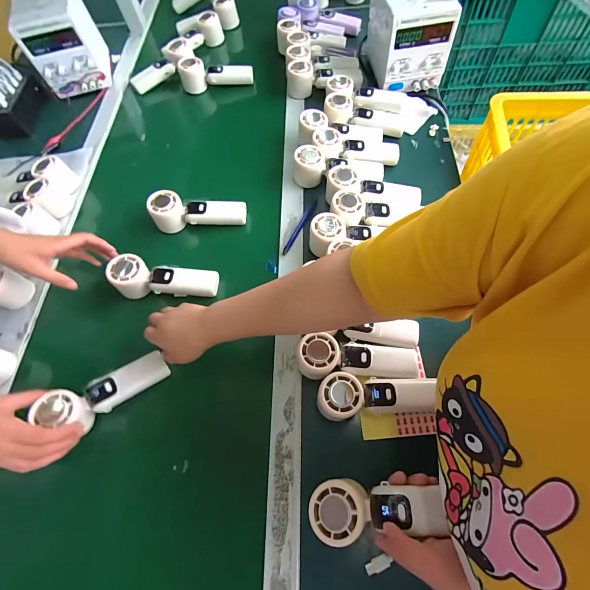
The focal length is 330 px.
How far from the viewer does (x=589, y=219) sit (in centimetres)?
15.6

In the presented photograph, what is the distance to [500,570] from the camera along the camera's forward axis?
0.649 ft

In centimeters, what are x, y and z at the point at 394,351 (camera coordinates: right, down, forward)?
(14.0, 8.0, 45.6)

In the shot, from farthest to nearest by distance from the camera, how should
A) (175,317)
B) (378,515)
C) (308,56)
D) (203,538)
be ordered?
(308,56)
(203,538)
(175,317)
(378,515)

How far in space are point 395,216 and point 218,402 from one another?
51.5 centimetres

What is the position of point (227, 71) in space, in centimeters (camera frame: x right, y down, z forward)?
(-15.2, -51.1, 77.5)

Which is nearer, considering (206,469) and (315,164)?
(315,164)

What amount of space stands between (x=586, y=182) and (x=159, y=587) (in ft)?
2.198

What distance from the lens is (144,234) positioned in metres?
0.620

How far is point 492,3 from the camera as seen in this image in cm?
86.8

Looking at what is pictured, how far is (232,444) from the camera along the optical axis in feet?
2.285

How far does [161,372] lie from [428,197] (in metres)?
0.538

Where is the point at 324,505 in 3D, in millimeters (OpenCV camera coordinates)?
(30, 212, 327)

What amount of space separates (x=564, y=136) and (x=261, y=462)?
2.298ft

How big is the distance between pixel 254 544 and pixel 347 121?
79.4 cm

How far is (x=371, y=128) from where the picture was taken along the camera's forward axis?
654mm

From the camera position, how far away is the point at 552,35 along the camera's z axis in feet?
3.063

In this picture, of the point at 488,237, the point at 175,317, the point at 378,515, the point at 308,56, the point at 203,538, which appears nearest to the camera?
the point at 488,237

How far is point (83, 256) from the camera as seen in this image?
57.0 centimetres

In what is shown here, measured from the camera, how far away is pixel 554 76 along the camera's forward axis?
3.367 feet

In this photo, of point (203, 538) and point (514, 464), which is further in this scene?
point (203, 538)

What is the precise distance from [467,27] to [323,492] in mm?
1209

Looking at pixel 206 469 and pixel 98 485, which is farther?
pixel 206 469
